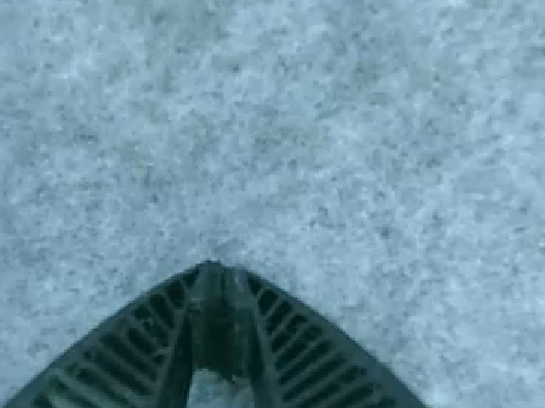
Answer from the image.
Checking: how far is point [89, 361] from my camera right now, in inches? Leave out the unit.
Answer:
3.8
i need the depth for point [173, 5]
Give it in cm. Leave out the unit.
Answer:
11.3
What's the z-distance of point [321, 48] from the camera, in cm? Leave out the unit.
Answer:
11.2
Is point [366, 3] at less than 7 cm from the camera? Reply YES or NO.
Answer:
NO
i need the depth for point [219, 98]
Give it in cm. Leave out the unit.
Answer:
11.5
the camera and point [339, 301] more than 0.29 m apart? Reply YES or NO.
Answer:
NO
